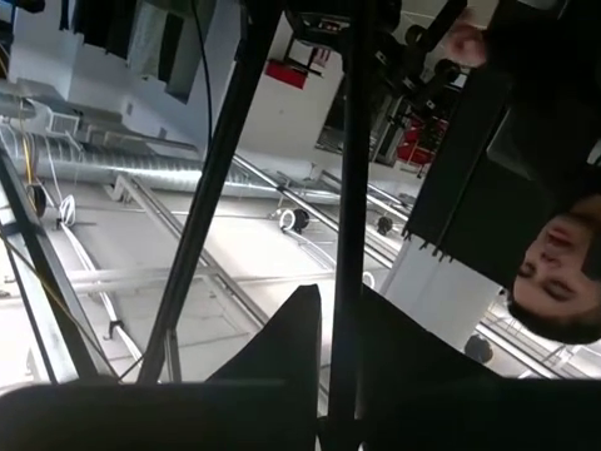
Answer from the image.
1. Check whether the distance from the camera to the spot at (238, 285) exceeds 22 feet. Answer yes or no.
no
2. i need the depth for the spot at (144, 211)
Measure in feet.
14.2
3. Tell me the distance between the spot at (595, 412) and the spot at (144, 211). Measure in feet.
15.2
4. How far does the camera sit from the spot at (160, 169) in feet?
15.9
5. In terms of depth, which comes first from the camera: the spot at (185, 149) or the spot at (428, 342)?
spot at (428, 342)
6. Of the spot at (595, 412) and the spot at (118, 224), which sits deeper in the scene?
spot at (118, 224)
